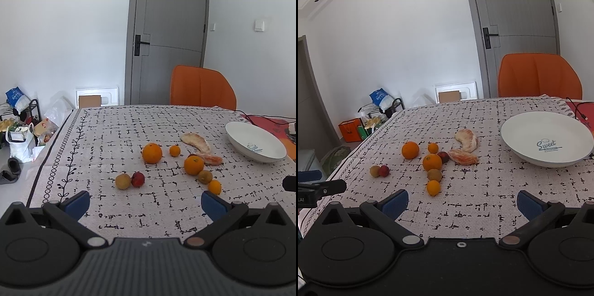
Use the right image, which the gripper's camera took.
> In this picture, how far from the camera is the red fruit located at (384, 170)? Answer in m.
0.352 metres
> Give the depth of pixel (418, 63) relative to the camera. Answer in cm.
176.1 centimetres
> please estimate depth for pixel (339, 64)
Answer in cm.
190.9 centimetres
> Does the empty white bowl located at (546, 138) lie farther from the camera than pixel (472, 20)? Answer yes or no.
no
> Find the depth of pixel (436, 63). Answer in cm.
172.0 centimetres
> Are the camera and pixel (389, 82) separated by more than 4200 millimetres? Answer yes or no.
no
